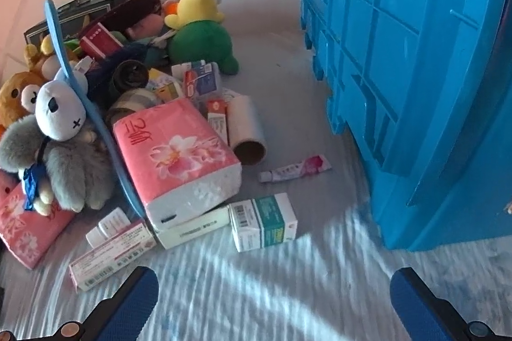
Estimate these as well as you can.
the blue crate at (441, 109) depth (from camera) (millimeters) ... 121
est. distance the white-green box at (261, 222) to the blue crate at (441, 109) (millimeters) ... 178
